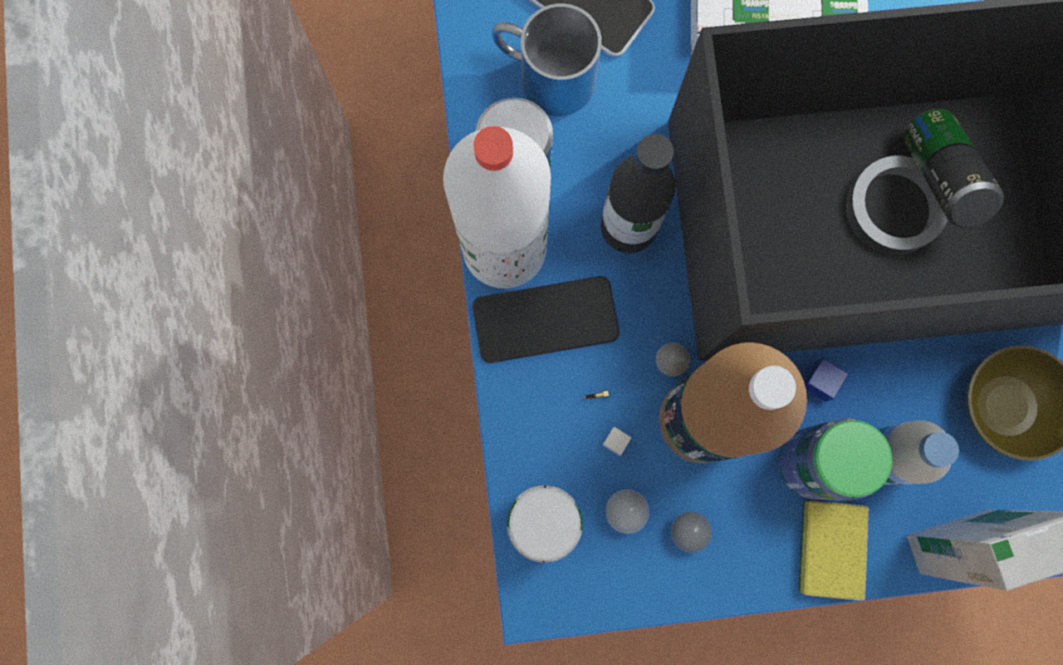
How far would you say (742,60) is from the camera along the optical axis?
0.920 meters

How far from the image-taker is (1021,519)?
0.890 m

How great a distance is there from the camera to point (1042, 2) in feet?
2.839

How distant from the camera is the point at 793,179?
1.065 metres

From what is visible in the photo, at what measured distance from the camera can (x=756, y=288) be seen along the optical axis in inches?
41.20

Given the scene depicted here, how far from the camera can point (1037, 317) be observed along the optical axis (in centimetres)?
96.3

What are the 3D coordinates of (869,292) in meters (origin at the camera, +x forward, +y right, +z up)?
(1.046, 0.351, 0.042)

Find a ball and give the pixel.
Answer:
(691, 532)

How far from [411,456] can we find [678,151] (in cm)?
108.1

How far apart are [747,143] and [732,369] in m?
0.387

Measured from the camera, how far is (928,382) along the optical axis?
1.033 metres

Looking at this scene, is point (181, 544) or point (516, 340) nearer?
point (181, 544)

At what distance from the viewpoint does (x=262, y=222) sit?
1.208 meters

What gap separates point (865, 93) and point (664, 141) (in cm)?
32.0

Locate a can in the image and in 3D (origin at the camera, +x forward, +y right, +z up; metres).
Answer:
(952, 169), at (0.954, 0.400, 0.155)

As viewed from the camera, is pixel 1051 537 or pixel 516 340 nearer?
pixel 1051 537

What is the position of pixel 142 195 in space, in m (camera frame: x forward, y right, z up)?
(0.811, -0.314, 0.110)

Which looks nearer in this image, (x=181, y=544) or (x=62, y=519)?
(x=62, y=519)

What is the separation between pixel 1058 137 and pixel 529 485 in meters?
0.631
